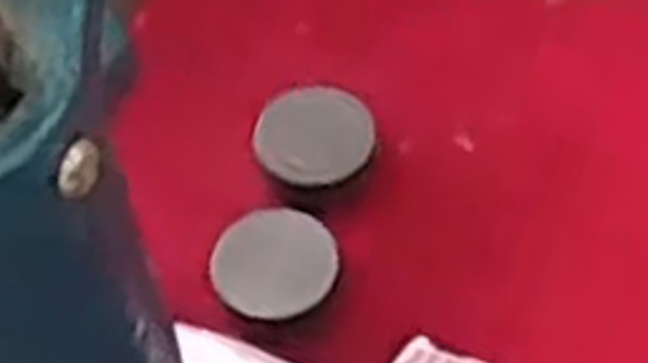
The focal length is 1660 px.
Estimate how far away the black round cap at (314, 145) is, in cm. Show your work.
Endpoints: (251, 139), (377, 139)
Physical size ≈ 3.5 cm
Size in pixels = 377 − 251 = 126 px
Distance from the camera = focal length × physical size ÷ size in pixels = 1660 × 3.5 ÷ 126 = 46.1 cm
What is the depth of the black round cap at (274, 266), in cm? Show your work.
Endpoints: (208, 266), (341, 266)
Physical size ≈ 3.5 cm
Size in pixels = 341 − 208 = 133 px
Distance from the camera = focal length × physical size ÷ size in pixels = 1660 × 3.5 ÷ 133 = 43.7 cm
